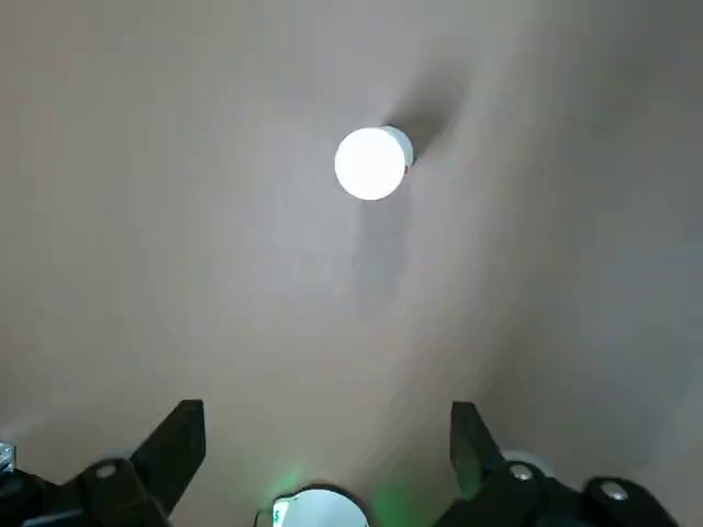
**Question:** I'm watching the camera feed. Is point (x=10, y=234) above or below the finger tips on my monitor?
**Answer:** Above

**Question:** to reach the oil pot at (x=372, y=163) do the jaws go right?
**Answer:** Yes

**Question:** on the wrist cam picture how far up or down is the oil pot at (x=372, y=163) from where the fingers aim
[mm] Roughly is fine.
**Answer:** Up 114 mm

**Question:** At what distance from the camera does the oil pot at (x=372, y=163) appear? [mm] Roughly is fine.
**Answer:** 360 mm

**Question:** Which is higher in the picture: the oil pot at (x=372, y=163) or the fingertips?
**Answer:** The oil pot at (x=372, y=163)

